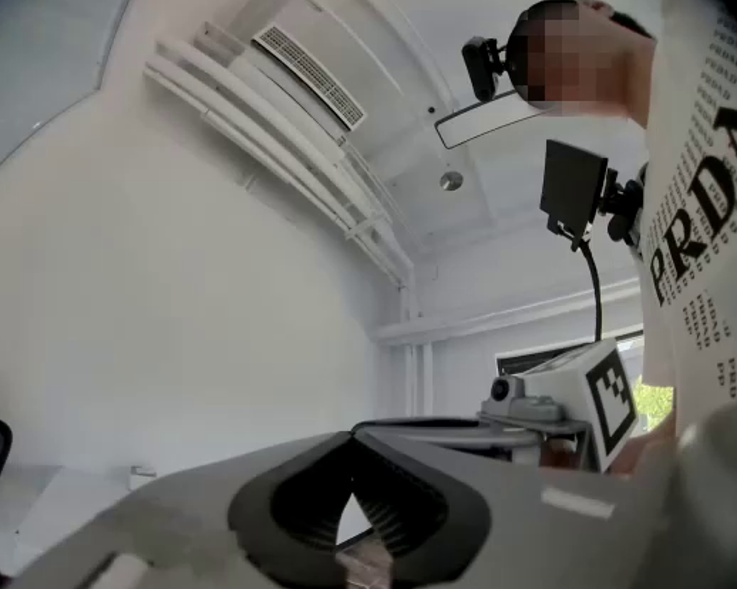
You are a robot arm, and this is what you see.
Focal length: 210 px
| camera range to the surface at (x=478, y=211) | 2.5 meters |
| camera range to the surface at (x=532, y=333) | 1.9 meters |
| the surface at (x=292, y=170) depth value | 1.5 meters |
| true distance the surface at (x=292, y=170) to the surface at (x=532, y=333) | 2.6 meters |
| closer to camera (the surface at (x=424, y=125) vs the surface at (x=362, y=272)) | The surface at (x=424, y=125) |
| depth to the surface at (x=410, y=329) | 2.0 meters |
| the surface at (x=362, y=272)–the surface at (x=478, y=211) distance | 1.6 meters |
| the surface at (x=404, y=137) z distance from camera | 1.9 meters |
